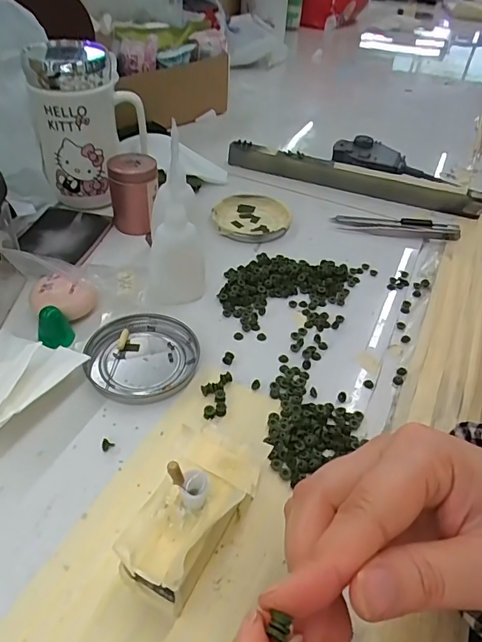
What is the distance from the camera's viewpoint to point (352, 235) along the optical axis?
1.581 ft

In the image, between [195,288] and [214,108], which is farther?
[214,108]

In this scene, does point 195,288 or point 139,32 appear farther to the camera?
point 139,32

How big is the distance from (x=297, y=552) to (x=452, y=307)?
30.1cm

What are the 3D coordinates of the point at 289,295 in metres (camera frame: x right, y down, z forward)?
(0.041, -0.022, 0.399)

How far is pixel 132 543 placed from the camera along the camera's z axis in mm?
212

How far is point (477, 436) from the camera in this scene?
0.225 m

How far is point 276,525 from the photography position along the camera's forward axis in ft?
0.837

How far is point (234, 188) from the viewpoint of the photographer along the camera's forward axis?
536 mm

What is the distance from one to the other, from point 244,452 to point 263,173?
40.1 cm

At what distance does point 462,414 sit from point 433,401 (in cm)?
2.1

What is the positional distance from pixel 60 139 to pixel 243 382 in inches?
11.30

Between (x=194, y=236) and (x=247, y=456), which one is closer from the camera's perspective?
(x=247, y=456)

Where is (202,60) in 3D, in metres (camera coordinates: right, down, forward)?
(-0.053, -0.358, 0.642)

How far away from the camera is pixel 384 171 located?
53.4 cm

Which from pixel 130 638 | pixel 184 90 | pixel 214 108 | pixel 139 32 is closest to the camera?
pixel 130 638

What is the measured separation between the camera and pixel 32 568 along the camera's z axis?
233 millimetres

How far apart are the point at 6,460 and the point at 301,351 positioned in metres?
0.207

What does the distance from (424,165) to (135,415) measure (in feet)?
3.531

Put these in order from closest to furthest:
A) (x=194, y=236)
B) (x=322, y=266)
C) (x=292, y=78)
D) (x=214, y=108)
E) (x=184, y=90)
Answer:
1. (x=194, y=236)
2. (x=322, y=266)
3. (x=184, y=90)
4. (x=214, y=108)
5. (x=292, y=78)

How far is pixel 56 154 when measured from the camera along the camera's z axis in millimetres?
440

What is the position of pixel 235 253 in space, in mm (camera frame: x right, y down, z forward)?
(-5, -64, 441)

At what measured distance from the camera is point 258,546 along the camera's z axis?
0.248m
